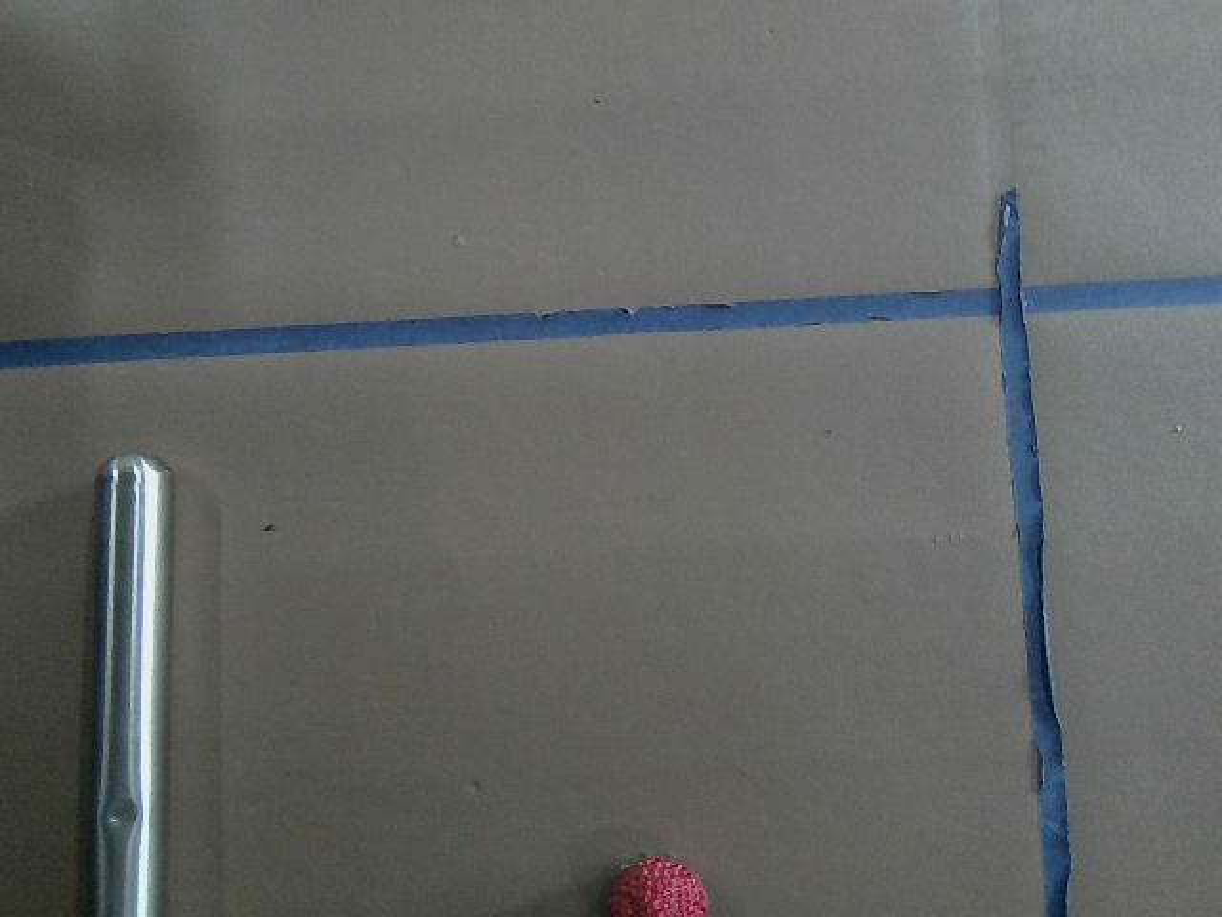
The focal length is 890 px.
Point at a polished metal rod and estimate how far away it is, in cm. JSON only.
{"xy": [126, 690], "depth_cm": 28.9}
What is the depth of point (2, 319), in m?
0.319
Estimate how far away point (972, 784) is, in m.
0.298
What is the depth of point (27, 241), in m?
0.321
